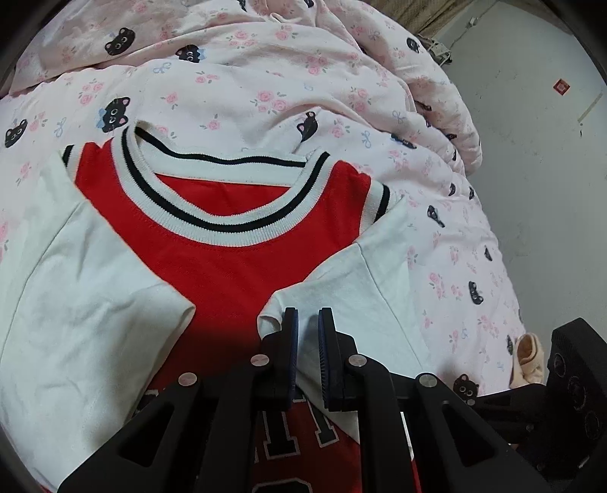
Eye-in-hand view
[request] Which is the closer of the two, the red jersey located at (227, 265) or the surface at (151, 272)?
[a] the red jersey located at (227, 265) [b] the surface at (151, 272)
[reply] [b]
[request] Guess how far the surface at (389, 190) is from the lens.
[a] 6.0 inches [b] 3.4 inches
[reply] [a]
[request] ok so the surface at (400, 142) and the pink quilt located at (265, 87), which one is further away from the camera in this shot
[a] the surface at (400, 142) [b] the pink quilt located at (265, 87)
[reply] [a]
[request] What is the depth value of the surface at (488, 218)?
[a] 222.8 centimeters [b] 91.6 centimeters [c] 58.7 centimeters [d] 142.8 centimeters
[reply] [b]
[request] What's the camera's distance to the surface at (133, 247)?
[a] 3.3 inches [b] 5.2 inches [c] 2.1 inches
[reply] [a]
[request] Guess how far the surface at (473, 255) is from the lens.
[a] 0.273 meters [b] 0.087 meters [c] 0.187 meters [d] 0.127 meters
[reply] [a]
